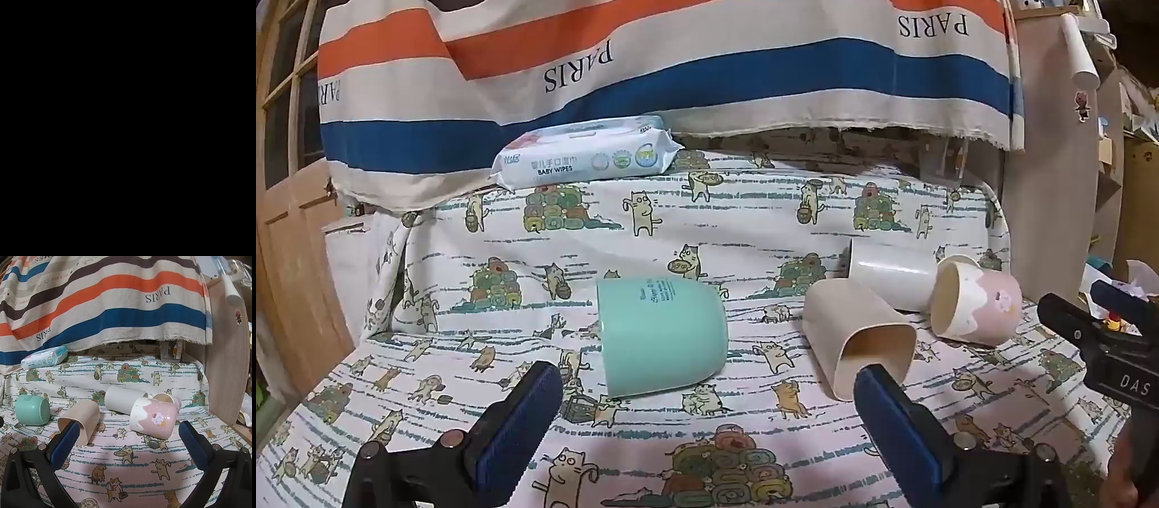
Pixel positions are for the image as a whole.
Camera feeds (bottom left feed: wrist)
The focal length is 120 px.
Depth check: is the point at <61, 308> in front of the wooden panel near <228, 364> from the camera's point of view? Yes or no? No
What's the depth to the white cup near <122, 400>, in metres? 0.328 m
At what distance from the camera does the mint green cup near <32, 409> appear, in metres? 0.233 m
